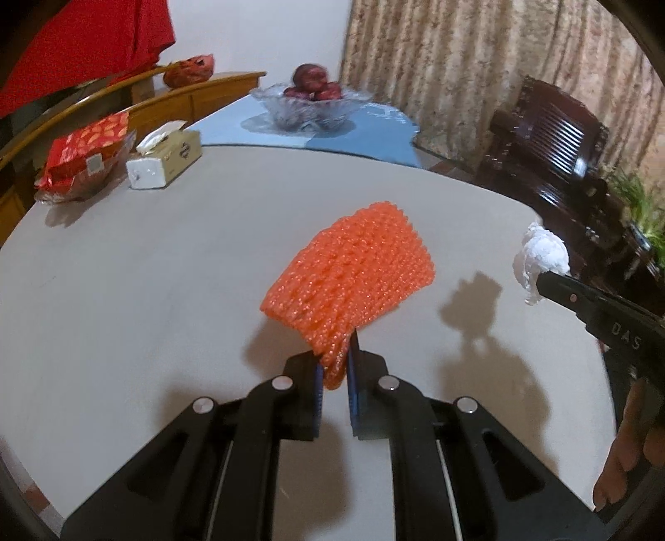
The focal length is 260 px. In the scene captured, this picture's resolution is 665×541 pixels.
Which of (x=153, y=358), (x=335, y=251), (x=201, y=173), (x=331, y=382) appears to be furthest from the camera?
(x=201, y=173)

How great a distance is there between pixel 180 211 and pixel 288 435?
310mm

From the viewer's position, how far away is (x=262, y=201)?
30.2 cm

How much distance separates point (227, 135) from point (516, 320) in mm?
594

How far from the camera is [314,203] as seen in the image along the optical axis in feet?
1.001

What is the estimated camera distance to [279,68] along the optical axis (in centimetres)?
140.0

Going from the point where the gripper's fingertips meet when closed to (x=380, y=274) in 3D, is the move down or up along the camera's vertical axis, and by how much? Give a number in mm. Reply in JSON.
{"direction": "up", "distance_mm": 34}

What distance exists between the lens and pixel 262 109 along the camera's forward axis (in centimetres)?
60.9

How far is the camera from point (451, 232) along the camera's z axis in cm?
29.9

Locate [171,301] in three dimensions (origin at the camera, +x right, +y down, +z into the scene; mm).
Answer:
(-147, 26, 196)

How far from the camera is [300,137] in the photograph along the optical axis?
0.451 meters

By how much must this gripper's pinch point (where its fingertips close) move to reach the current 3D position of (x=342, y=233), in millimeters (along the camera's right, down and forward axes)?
(4, -56, 9)

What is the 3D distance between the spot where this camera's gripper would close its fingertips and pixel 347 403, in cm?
6.4

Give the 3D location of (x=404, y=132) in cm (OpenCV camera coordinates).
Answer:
(17.8, -36.1, 57.1)

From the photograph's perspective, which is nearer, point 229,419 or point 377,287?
point 229,419

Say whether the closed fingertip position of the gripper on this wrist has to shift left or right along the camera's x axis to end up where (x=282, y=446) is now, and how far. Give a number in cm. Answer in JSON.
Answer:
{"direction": "left", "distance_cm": 3.4}

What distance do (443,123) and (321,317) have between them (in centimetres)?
219.6

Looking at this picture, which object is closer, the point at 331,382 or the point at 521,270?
the point at 331,382

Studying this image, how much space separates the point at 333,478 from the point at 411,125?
0.998 meters

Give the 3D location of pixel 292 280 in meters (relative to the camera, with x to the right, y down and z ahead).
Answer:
(-0.019, 0.003, 0.113)

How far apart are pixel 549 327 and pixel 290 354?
0.935ft

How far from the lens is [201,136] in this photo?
17.80 inches

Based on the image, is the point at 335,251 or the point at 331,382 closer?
the point at 331,382

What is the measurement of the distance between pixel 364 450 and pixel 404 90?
2.322 metres

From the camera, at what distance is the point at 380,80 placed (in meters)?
1.727

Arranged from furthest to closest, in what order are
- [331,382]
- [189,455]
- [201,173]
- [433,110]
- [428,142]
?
[428,142]
[433,110]
[201,173]
[331,382]
[189,455]

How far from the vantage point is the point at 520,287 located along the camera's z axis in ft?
0.825
